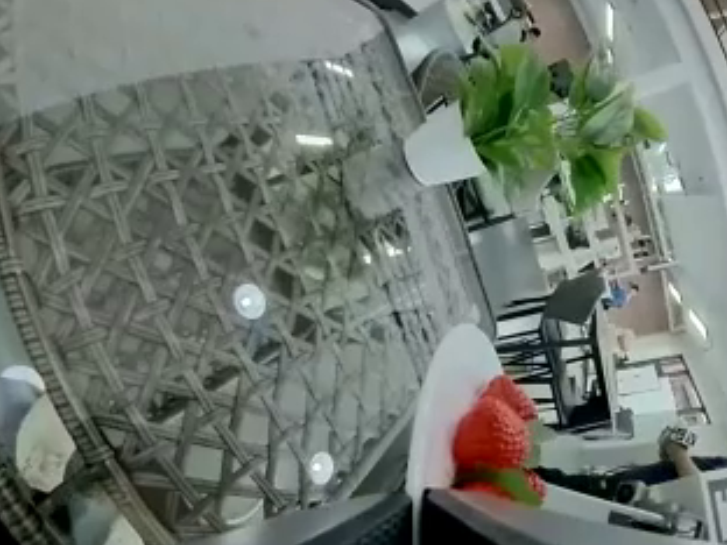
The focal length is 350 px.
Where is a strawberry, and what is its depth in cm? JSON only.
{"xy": [488, 436], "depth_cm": 13.5}
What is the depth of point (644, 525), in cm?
18.5
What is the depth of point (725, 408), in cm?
392.7
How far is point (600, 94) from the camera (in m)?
0.317
